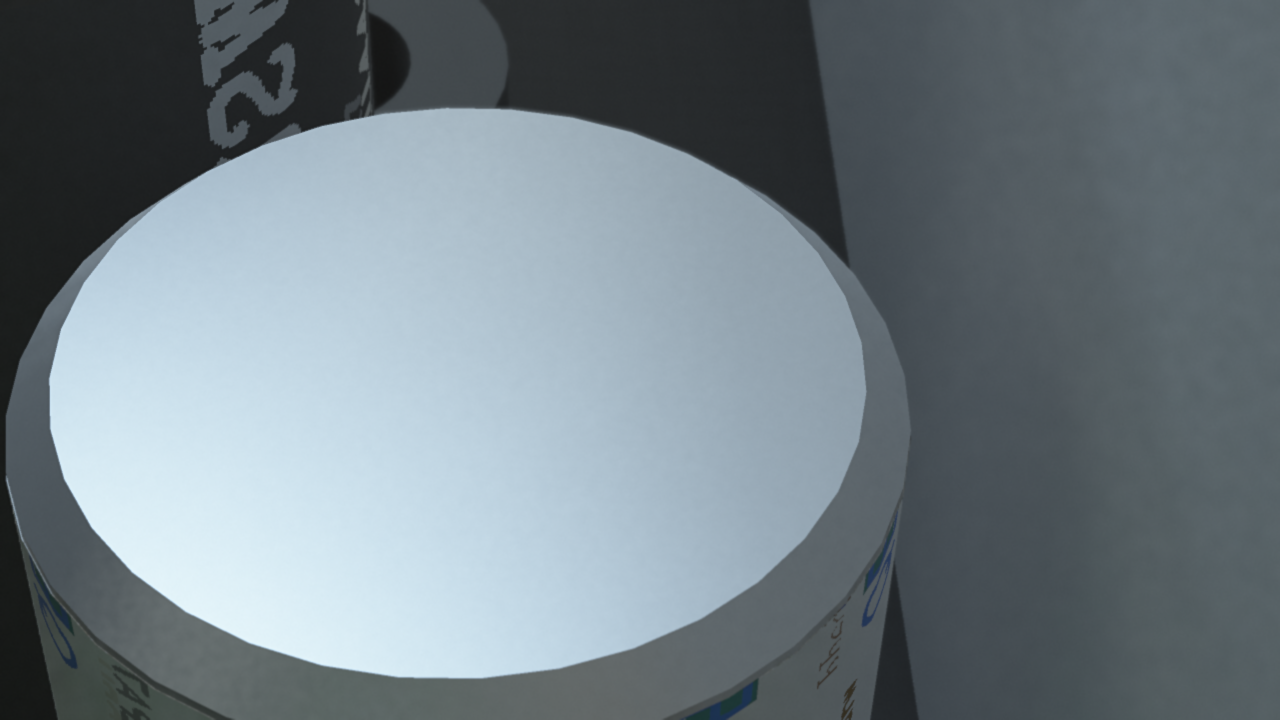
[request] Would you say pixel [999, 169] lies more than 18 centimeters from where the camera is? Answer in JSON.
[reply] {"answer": true}
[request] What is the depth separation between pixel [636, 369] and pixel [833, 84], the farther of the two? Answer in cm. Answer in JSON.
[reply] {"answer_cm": 19.3}
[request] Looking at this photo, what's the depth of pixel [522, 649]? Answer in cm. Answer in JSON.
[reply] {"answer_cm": 18.1}
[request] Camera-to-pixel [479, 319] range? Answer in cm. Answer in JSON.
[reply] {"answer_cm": 20.7}
